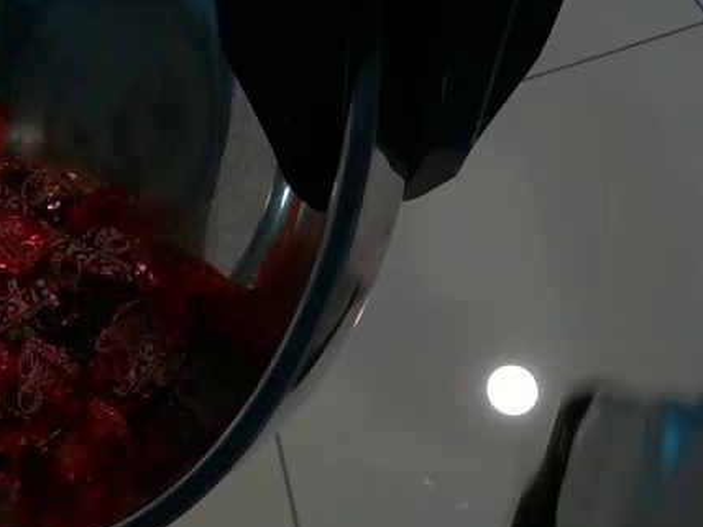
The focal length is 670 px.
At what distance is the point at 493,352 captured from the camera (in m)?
0.63

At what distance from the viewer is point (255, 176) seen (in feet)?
0.44

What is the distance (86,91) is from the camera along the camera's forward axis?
151 mm

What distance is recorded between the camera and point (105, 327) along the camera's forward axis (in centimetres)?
13.8

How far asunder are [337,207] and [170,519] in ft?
0.17

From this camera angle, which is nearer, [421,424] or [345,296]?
[345,296]

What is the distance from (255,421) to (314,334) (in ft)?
0.05

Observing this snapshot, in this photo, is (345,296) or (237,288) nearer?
(345,296)

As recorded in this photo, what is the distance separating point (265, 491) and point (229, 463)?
52.9 cm

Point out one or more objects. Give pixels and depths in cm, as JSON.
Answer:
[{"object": "metal bowl", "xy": [334, 294], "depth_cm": 7.9}]

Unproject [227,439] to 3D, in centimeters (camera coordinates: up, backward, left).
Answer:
(-2.4, -9.0, 1.7)

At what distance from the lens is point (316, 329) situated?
0.261ft

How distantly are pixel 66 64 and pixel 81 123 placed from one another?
14 millimetres

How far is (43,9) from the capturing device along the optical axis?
14.9 cm

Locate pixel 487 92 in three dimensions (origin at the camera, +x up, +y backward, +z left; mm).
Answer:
(18, -72, -14)

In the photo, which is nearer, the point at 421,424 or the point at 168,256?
the point at 168,256

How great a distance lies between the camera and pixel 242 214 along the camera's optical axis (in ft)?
0.44

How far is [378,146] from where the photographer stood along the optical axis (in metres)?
0.07
